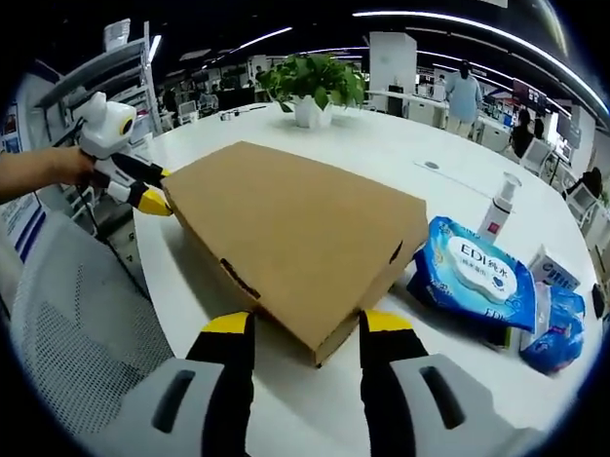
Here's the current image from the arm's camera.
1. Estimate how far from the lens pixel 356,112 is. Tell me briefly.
From the lens, pixel 356,112 is about 0.924 metres away.
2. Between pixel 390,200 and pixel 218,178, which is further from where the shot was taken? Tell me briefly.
Given pixel 218,178 and pixel 390,200, the farther one from the lens is pixel 218,178.
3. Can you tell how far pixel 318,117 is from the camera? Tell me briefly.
The camera sees pixel 318,117 at a depth of 0.651 metres.
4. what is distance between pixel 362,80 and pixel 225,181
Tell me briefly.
Measured point to point, pixel 362,80 and pixel 225,181 are 0.672 metres apart.
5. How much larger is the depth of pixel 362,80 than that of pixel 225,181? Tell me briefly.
The distance from the camera to pixel 362,80 exceeds that to pixel 225,181 by 0.373 metres.
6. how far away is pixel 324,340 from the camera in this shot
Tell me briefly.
In this image, the depth of pixel 324,340 is roughly 0.084 metres.
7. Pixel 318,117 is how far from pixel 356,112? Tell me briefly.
Pixel 356,112 and pixel 318,117 are 0.409 metres apart.
